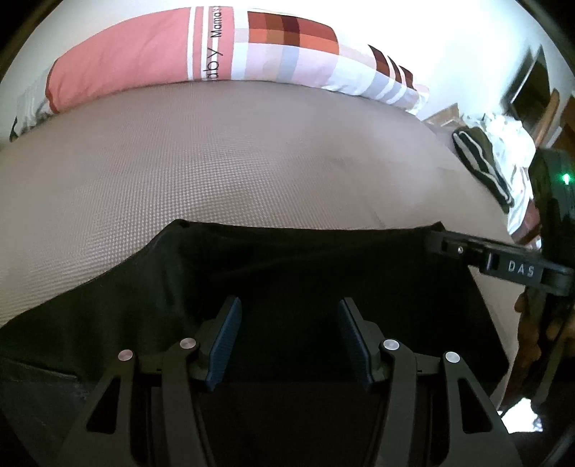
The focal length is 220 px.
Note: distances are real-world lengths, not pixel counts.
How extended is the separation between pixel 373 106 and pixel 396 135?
13.3 cm

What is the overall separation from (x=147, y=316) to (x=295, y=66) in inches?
16.80

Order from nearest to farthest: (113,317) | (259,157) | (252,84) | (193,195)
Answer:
(113,317), (193,195), (259,157), (252,84)

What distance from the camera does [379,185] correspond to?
9.47 inches

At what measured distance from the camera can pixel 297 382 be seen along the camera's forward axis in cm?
10.6

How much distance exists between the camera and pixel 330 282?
143 mm

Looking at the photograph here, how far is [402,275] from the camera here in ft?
0.530

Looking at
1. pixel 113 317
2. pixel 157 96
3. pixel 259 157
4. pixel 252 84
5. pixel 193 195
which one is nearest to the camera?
pixel 113 317

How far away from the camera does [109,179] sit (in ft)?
0.500

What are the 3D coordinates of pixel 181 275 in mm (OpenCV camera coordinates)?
(-61, 19, 115)

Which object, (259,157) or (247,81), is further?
(247,81)

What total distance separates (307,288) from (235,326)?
52 millimetres

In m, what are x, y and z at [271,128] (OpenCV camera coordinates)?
(-0.021, -0.141, 0.246)

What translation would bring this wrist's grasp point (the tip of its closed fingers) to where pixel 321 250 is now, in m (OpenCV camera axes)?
(0.024, -0.030, 0.024)

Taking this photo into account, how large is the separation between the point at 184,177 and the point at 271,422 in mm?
194

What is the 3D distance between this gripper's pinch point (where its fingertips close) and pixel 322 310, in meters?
0.023

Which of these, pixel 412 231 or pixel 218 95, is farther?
pixel 218 95

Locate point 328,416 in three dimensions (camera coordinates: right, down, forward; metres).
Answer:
(0.022, 0.097, 0.094)

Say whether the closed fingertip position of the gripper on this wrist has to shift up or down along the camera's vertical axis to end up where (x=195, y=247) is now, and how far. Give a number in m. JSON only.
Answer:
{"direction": "up", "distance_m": 0.032}

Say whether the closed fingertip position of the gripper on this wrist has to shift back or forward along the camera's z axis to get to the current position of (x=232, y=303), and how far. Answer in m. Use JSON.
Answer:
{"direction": "back", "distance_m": 0.026}

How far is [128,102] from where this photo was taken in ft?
0.729

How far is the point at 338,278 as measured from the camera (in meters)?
0.147

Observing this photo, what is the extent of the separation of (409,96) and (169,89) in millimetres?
580

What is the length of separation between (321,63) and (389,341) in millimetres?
443

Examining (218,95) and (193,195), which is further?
(218,95)

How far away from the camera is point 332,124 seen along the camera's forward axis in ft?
0.967

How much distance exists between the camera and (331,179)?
220 mm
